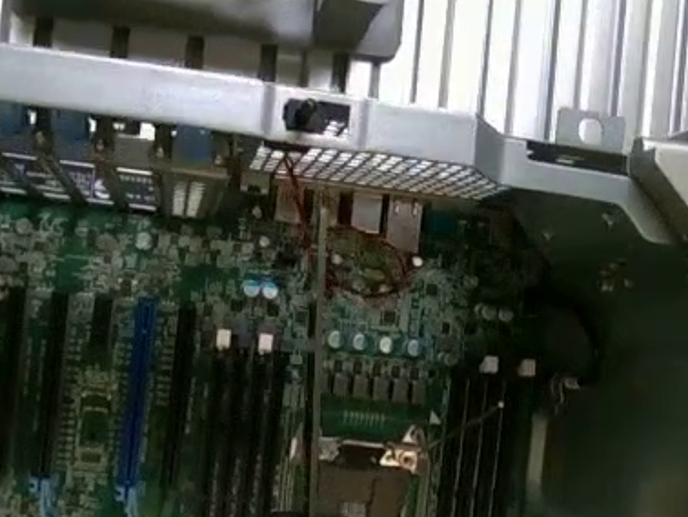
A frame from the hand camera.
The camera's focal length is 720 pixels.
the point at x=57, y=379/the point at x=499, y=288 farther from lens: The point at x=499, y=288.
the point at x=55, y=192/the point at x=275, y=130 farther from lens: The point at x=55, y=192.
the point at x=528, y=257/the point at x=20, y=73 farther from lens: The point at x=528, y=257.
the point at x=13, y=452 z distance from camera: 326 millimeters.
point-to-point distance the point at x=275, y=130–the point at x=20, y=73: 75 millimeters.
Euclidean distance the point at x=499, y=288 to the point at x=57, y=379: 233 millimeters.
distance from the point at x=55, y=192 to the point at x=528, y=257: 245 millimeters.
